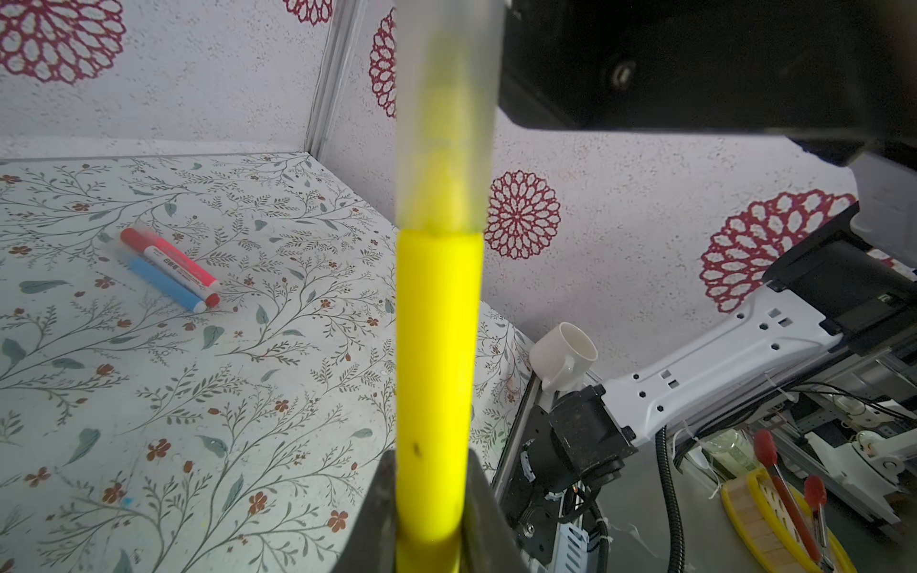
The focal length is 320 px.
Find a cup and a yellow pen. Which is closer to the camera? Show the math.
Cup: pixel (566, 355), depth: about 53.8 cm
Yellow pen: pixel (438, 348), depth: about 5.4 cm
Compare the depths: 5.4 < 53.8
Answer: yellow pen
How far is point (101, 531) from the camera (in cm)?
23.4
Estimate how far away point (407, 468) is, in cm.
6.2
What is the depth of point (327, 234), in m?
0.605
